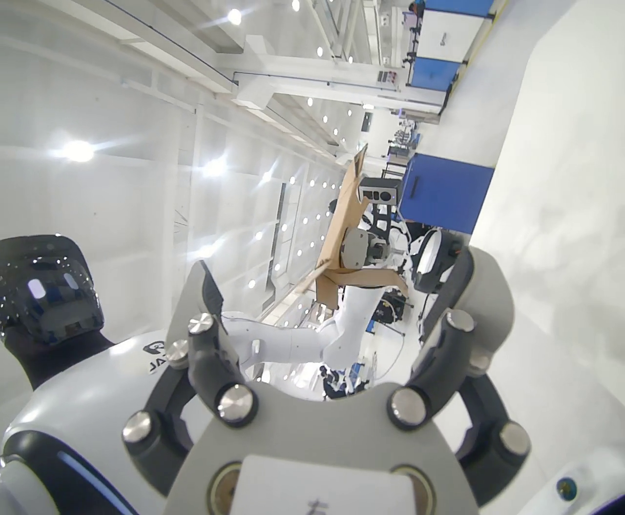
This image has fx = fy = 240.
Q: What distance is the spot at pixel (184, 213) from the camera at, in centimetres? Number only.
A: 450.2
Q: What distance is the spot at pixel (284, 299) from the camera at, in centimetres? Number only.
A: 701.1
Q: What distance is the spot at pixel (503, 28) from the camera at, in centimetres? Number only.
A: 304.1
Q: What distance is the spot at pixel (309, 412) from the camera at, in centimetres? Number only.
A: 5.5
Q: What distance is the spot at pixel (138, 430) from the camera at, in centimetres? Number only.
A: 6.3
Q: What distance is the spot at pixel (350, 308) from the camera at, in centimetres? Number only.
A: 54.5
